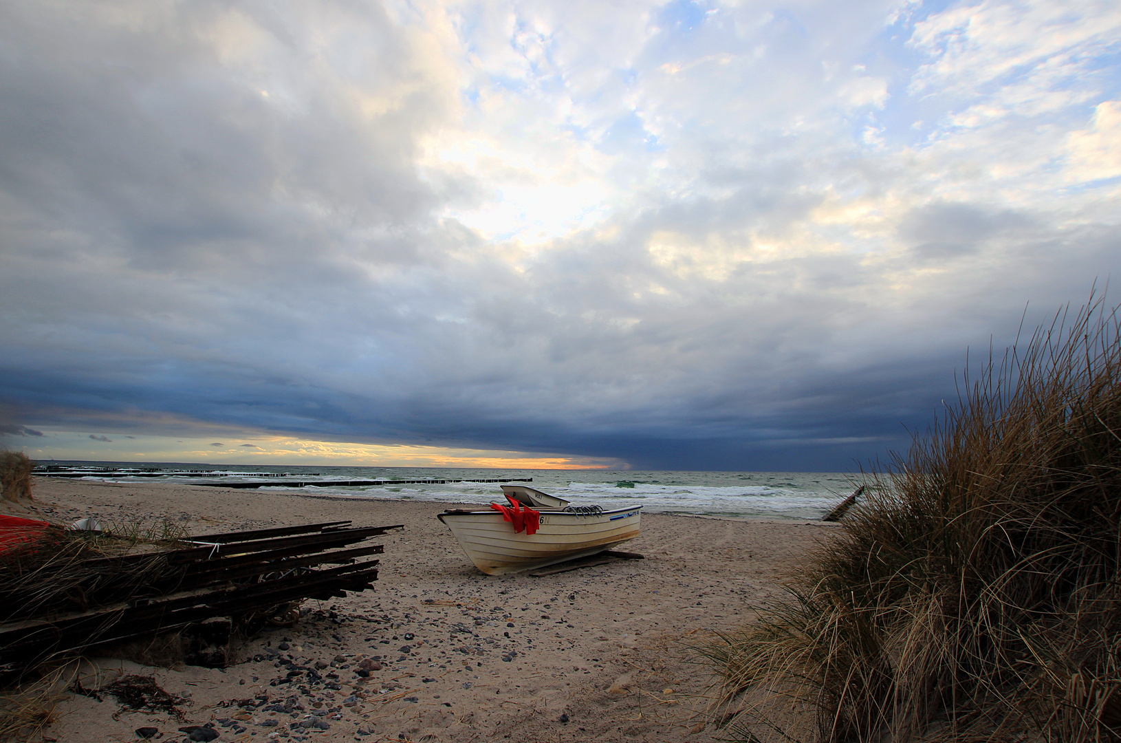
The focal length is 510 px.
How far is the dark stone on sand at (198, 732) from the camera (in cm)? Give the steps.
Opposite edges: (178, 729), (218, 736)
Actual size ≈ 24.7 cm
Size in the image = sqrt((218 - 178)^2 + (736 - 729)^2) = 41 px
Distance from the camera = focal length * actual size / size in the image = 510 * 24.7 / 41 = 307.2 cm
